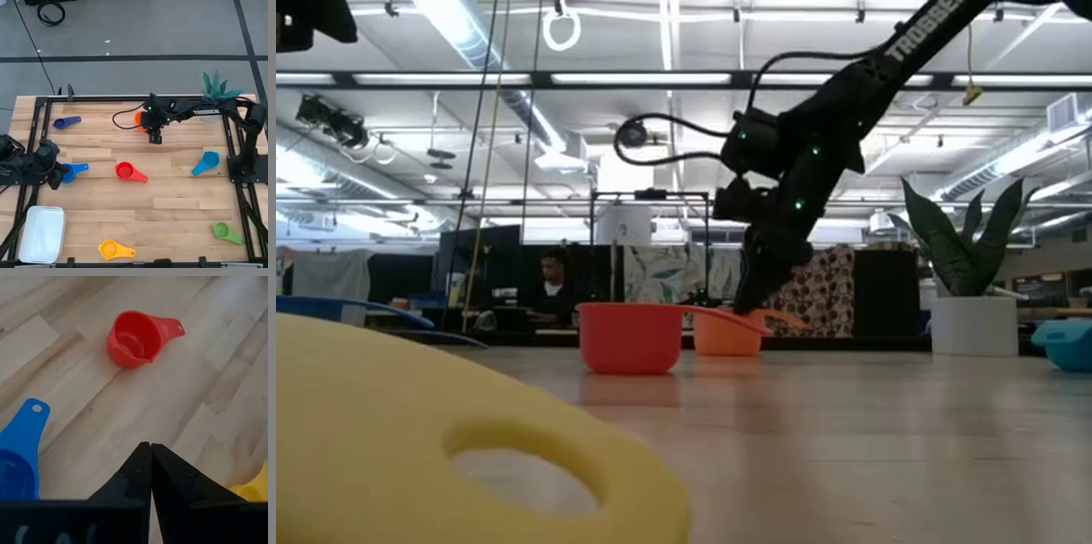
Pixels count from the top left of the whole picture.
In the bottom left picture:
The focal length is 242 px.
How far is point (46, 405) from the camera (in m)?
0.28
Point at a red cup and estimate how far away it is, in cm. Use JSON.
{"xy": [136, 339], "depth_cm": 38.2}
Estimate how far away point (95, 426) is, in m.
0.33
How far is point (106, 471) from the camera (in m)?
0.33
